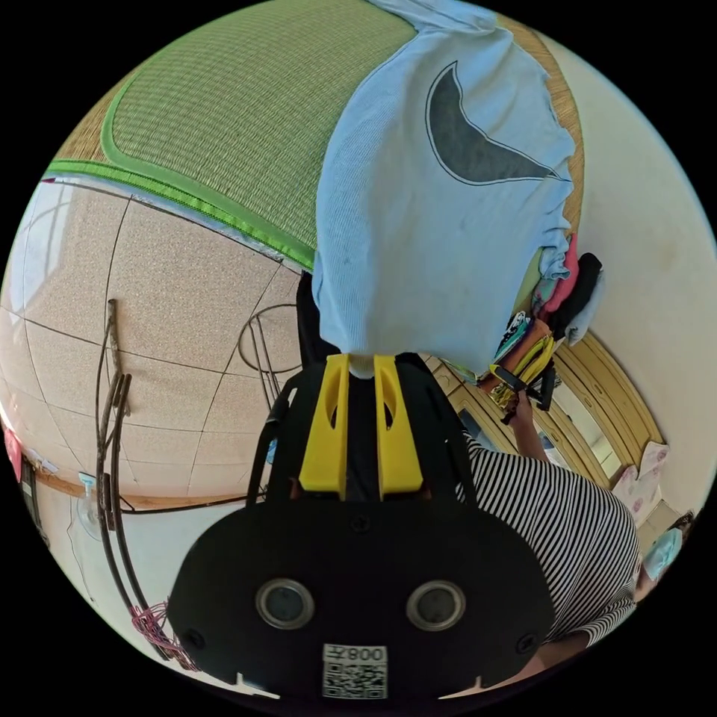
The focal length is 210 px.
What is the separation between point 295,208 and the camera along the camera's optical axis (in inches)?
8.02

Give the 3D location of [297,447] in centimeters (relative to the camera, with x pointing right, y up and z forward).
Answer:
(-2.3, -3.0, 7.3)

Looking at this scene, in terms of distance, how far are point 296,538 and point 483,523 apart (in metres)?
0.052

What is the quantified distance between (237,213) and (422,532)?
0.296 meters

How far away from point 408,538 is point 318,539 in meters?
0.024

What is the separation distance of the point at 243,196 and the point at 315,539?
11.37 inches

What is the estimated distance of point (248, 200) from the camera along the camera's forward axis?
173 mm

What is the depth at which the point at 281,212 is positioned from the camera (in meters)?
0.201

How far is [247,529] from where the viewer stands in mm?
43

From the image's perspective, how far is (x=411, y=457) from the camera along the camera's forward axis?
69 mm

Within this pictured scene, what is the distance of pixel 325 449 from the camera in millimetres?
72

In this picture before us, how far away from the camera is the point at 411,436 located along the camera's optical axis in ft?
0.251

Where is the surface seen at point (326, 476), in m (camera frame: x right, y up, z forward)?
(-0.011, -0.037, 0.064)

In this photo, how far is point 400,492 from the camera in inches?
2.41

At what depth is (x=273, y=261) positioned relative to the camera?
2.341ft

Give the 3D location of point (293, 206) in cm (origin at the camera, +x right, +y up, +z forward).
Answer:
(-7.9, 18.9, 20.2)
